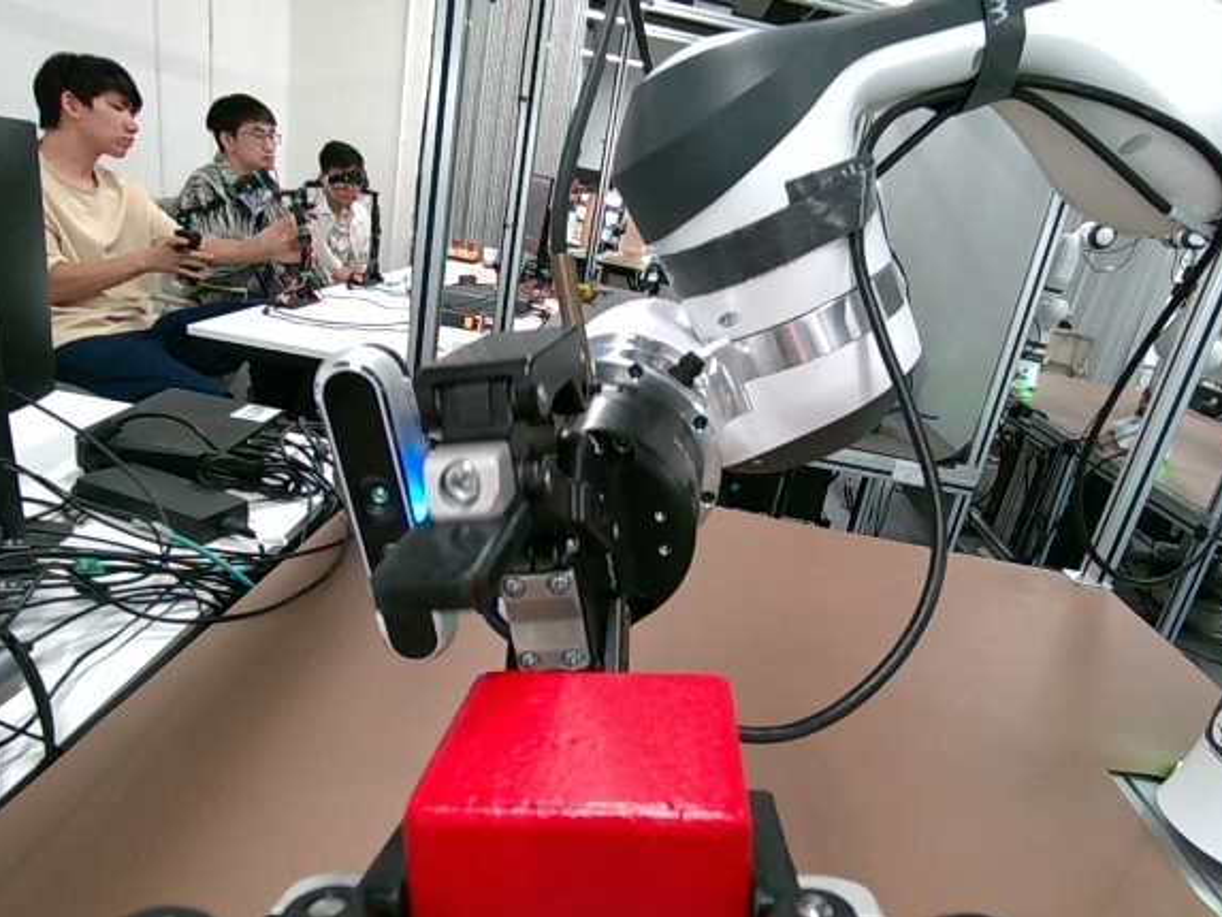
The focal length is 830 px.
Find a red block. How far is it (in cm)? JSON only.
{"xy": [581, 832], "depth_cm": 12.6}
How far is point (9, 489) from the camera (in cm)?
83.2
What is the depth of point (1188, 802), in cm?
82.8
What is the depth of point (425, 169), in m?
1.315
